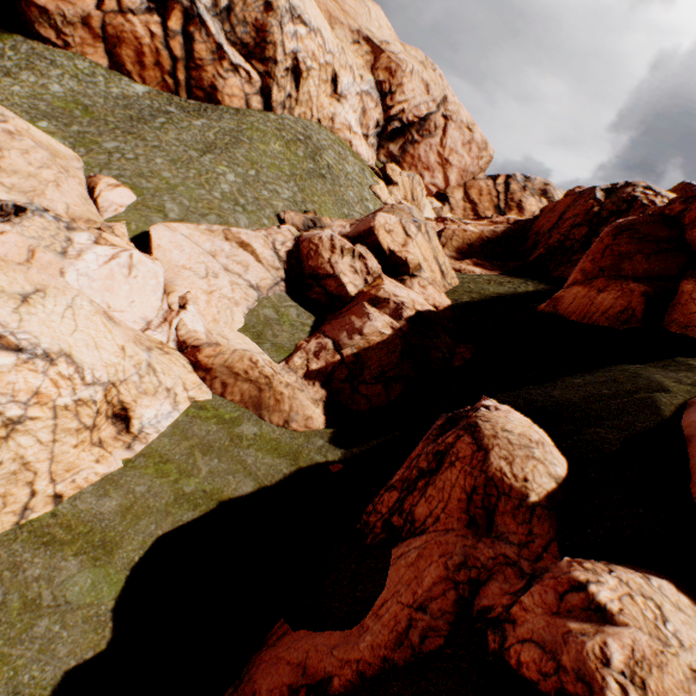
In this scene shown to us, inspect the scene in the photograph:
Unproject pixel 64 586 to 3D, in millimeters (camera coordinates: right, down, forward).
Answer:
(-7674, 6430, 10675)

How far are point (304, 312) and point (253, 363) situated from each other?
8.17 metres

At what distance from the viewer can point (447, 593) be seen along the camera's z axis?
23.8 feet

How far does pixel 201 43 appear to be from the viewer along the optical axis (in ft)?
122

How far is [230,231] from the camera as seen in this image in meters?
25.0

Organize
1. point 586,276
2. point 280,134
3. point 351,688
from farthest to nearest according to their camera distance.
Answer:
point 280,134
point 586,276
point 351,688

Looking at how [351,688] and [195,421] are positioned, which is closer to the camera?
[351,688]

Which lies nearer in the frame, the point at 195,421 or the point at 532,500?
the point at 532,500

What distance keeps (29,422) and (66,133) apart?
89.9 feet

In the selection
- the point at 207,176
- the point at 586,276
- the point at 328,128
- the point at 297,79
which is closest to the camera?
the point at 586,276

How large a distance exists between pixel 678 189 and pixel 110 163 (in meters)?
78.2

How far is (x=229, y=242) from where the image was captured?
24.9 meters

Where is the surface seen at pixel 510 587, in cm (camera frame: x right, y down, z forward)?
(278, 408, 668)

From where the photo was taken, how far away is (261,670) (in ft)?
29.4

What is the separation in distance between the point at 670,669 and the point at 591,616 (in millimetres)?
834

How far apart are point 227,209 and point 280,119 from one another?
71.5 ft

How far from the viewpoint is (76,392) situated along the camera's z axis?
39.3 feet

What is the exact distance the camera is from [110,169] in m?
26.1

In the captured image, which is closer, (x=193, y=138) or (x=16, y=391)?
(x=16, y=391)

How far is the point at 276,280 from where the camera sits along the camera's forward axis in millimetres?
25889

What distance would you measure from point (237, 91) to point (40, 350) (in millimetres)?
40789

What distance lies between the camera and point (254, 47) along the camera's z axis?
40344mm

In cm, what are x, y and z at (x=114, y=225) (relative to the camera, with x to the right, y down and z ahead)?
(-1327, -696, 2165)
